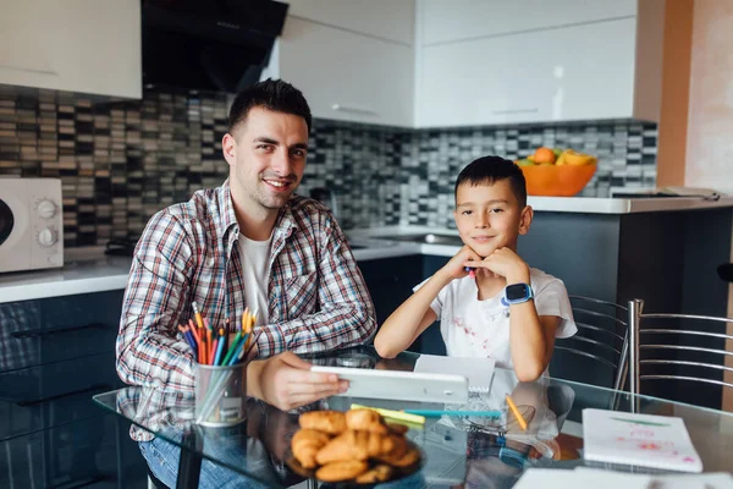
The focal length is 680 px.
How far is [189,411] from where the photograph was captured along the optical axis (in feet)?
3.69

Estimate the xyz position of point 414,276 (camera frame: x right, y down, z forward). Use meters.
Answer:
(0.22, 0.15, 3.06)

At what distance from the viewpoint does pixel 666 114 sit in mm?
3041

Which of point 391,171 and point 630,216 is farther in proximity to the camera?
point 391,171

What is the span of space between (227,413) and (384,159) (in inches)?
114

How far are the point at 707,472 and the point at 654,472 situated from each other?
79mm

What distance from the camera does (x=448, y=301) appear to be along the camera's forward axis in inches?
64.4

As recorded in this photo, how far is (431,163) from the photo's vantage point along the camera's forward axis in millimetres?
3766

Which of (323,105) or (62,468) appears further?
(323,105)

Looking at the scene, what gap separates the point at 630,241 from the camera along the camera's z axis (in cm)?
211

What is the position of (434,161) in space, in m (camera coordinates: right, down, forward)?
(0.37, -0.45, 3.75)

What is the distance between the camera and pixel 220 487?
1.34m

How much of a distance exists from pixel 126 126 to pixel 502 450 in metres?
2.18

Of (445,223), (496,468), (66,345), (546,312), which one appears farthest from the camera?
(445,223)

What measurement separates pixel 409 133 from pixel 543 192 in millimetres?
1776

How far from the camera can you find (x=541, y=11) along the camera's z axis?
3.04 meters

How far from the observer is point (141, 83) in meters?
2.38

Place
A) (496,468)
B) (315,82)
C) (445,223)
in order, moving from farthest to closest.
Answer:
(445,223) → (315,82) → (496,468)

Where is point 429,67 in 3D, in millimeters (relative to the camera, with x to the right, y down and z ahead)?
(317, -890, 3439)

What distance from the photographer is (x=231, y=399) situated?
1042mm

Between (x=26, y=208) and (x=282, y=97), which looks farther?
(x=26, y=208)

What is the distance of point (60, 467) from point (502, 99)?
2.34m

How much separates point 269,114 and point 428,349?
1.65 m
